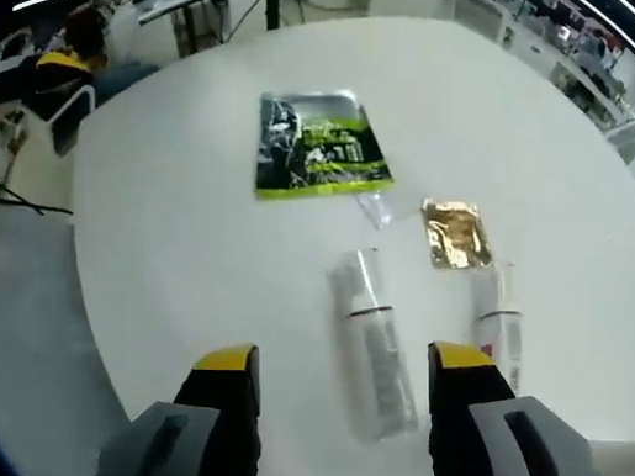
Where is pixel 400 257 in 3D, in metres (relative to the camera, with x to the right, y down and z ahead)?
(0.063, 0.015, 0.194)

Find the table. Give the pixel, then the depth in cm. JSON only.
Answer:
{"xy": [188, 220], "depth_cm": 20.3}

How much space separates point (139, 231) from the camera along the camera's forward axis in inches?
7.75

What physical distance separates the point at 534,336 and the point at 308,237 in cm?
21.9

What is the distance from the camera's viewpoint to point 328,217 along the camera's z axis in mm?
208

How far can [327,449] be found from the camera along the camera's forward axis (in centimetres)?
13.0

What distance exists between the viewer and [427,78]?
334 mm

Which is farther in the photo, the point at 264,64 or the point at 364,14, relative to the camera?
the point at 364,14

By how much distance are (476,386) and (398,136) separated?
0.25 m

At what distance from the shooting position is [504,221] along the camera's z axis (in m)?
0.21

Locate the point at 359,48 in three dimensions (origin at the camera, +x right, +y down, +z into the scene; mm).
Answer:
(66, -335, 369)

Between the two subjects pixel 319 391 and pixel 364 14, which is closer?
pixel 319 391

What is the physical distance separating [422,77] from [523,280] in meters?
0.34

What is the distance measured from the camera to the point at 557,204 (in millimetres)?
231

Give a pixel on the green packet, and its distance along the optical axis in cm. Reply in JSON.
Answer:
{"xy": [318, 143], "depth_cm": 24.0}

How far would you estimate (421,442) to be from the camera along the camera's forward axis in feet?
0.42

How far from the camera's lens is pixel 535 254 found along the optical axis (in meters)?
0.20

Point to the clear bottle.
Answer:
[371, 345]

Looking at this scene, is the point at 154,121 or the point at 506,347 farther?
the point at 154,121

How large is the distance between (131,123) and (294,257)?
1.005 feet
